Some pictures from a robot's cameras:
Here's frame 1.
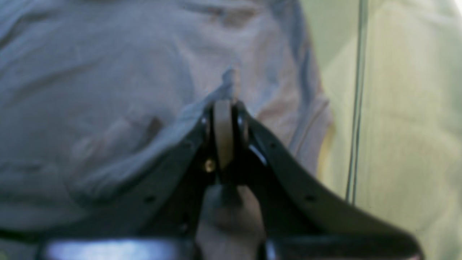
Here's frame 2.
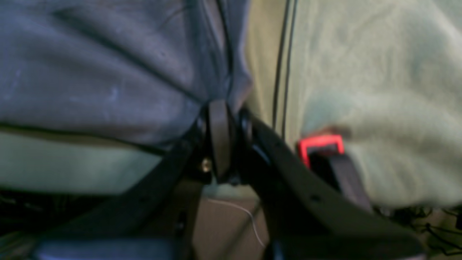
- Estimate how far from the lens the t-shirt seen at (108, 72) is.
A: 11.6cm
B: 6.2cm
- A
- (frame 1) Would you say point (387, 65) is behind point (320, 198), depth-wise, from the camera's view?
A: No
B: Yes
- B
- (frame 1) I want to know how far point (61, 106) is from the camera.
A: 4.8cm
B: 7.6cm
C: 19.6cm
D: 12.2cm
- C
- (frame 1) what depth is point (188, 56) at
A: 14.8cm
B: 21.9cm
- B
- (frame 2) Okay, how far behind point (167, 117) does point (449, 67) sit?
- 2.5cm.
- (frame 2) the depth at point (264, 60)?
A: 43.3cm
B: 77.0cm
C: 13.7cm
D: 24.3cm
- C
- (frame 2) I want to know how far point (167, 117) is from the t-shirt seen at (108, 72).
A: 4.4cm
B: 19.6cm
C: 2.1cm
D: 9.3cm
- A
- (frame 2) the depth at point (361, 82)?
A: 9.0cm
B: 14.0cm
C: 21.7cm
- B
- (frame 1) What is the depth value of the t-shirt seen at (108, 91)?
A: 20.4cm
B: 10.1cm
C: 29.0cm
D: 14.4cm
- A
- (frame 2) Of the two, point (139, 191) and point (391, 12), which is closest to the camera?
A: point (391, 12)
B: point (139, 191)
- B
